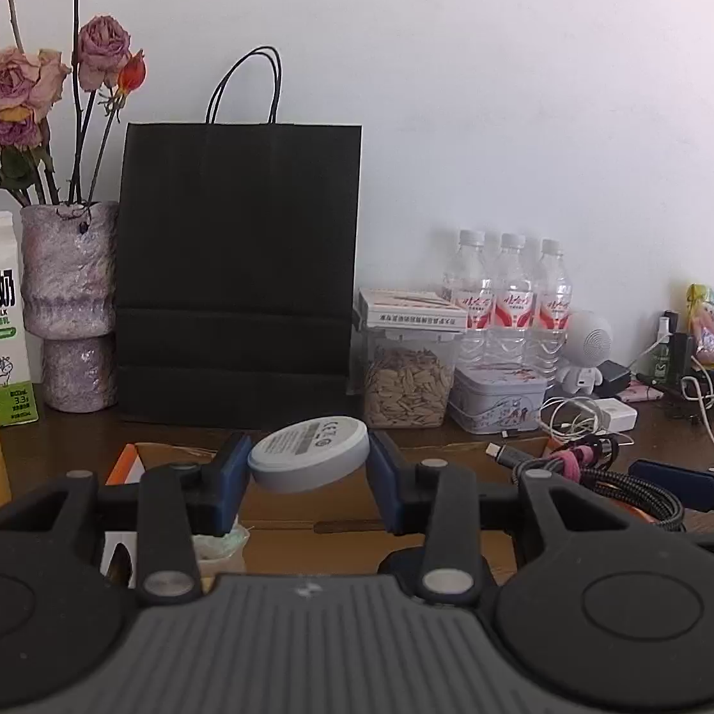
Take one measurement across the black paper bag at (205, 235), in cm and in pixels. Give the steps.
True size: about 24.9 cm
Endpoints: (117, 233), (354, 240)
Apparent size = sqrt((354 - 117)^2 + (240 - 233)^2) = 237 px
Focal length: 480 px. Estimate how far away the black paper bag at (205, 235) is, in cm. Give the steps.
Distance = focal length * true size / apparent size = 480 * 24.9 / 237 = 50.4 cm
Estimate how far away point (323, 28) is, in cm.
52.9
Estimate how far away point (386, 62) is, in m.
0.545
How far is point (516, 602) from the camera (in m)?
0.051
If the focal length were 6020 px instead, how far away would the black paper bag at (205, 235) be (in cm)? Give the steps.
Distance = focal length * true size / apparent size = 6020 * 24.9 / 237 = 632.5 cm
